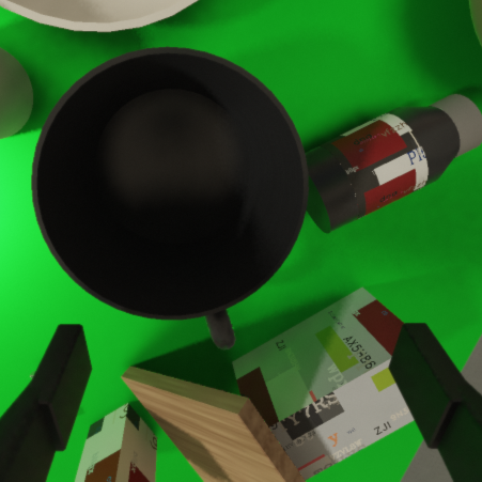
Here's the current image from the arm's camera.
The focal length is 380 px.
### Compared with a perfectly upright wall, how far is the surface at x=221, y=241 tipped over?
about 5 degrees

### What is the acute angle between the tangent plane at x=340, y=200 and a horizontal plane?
about 4 degrees

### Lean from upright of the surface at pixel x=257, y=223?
about 3 degrees

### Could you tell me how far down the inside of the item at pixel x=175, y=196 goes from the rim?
about 7.7 cm

